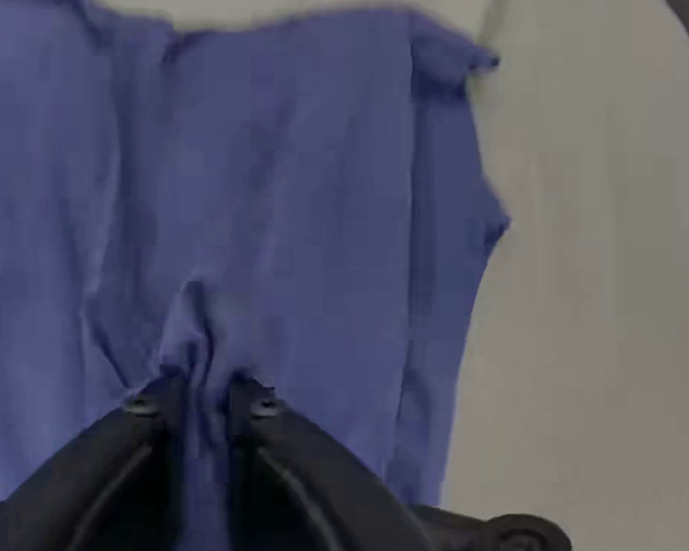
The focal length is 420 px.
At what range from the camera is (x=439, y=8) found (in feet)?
0.897

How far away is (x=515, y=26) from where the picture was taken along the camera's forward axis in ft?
0.978

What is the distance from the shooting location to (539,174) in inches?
10.04

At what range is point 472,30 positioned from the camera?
274 mm

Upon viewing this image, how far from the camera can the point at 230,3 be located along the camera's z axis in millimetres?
220
